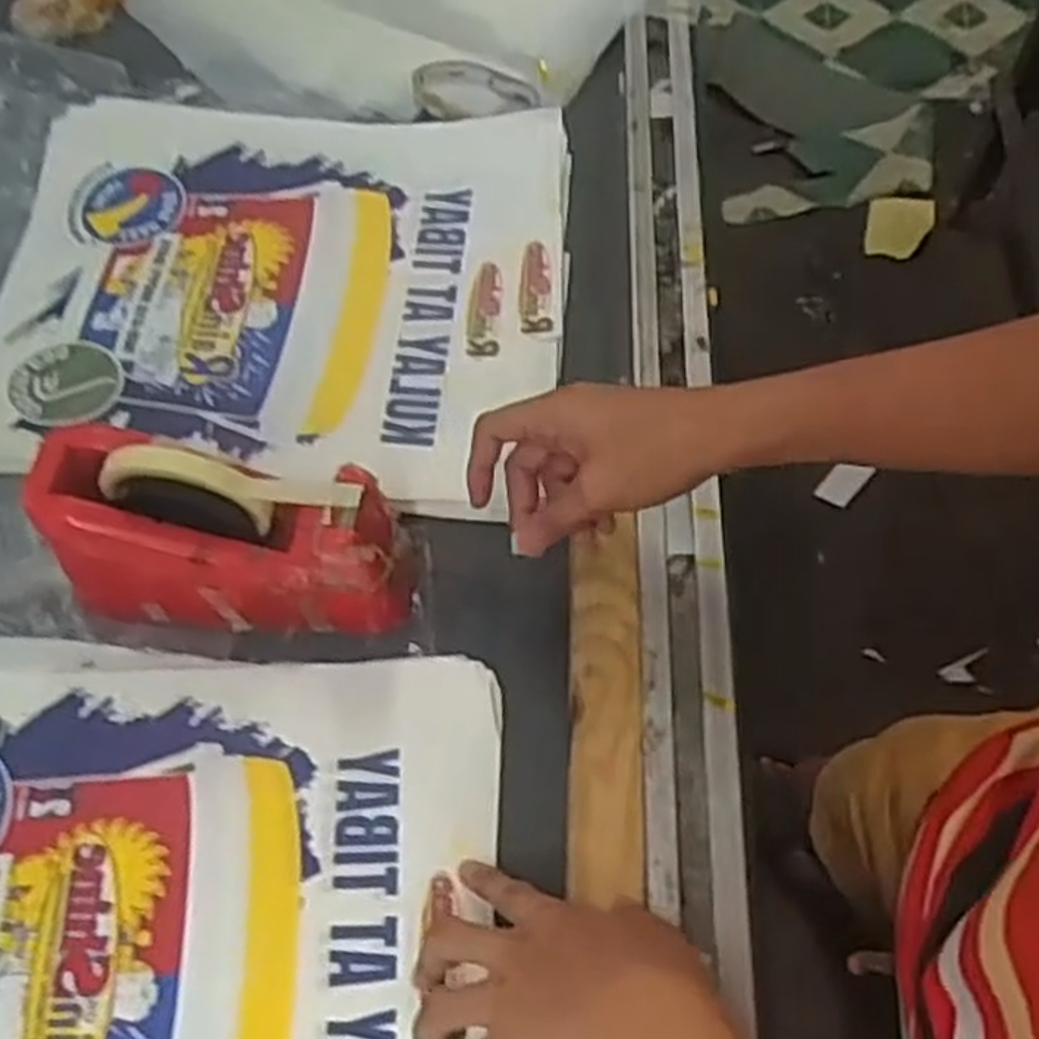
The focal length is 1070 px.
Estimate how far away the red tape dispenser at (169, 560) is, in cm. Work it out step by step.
Edges: (24, 507), (412, 572)
Real span ≈ 22.2 cm
Span in pixels = √((412 − 24)² + (572 − 507)²) = 393 px
Distance = focal length × real span ÷ span in pixels = 1070 × 22.2 ÷ 393 = 60.4 cm
